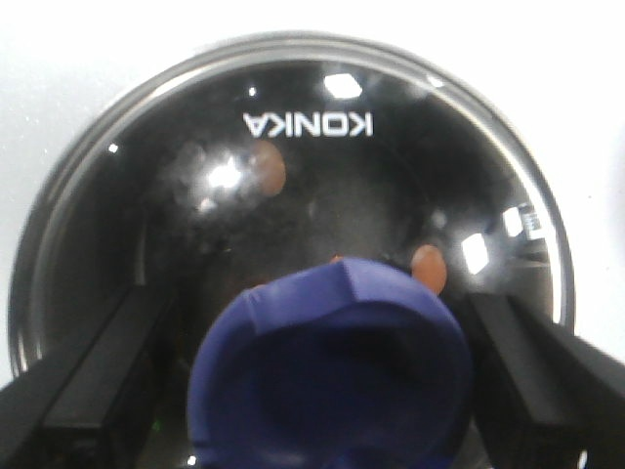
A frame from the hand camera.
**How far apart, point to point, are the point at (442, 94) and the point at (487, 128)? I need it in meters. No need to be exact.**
around 0.02 meters

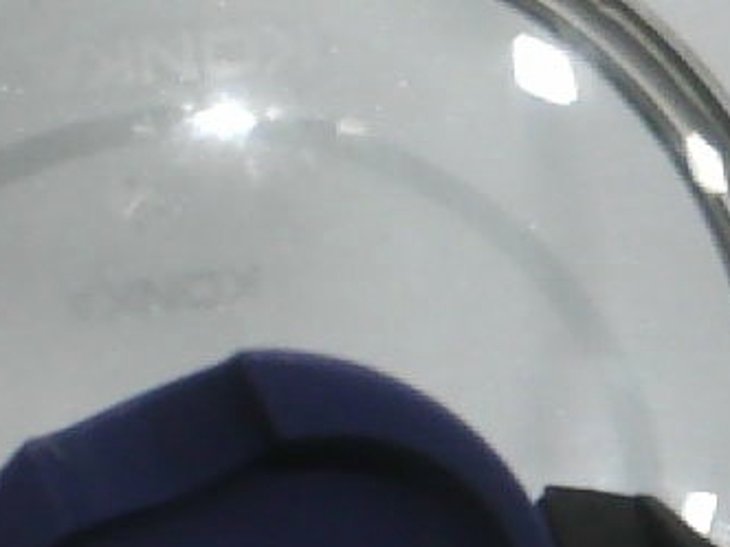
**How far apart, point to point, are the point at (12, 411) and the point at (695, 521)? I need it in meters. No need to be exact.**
around 0.13 meters

